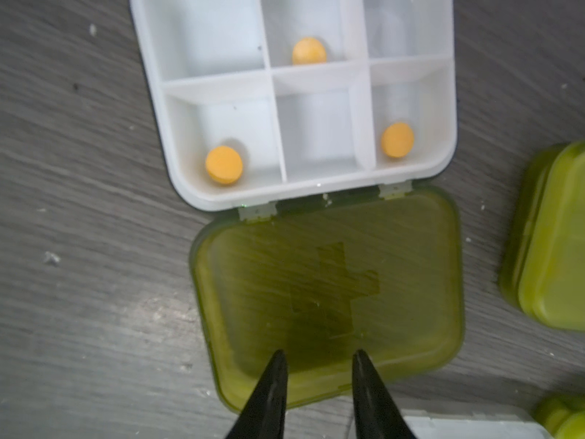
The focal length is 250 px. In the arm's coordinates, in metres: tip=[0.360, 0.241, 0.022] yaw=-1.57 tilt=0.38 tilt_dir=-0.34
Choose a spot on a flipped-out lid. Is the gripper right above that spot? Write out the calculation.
Flipped-out lid: pixel (336, 278)
Spot straight below the gripper: (326, 348)
Error right in the image: about 0.003 m
Error up in the image: about 0.028 m
Image right, in the arm's axes = (cos(yaw), sin(yaw)) = (cos(-1.57), sin(-1.57)) = (0.001, -1.000)
Image up, in the arm's axes = (-sin(yaw), cos(yaw)) = (1.000, 0.001)
Move = error right * image right + error up * image up = 0.003 * (0.001, -1.000) + 0.028 * (1.000, 0.001) = (0.028, -0.003) m
Target = tip + move = (0.360, 0.241) + (0.028, -0.003) = (0.388, 0.238) m
Distance to move = sqrt(0.028^2 + (-0.003)^2) = 0.028 m
Lined up (within 0.02 m)? 0.028 >= 0.02, so no
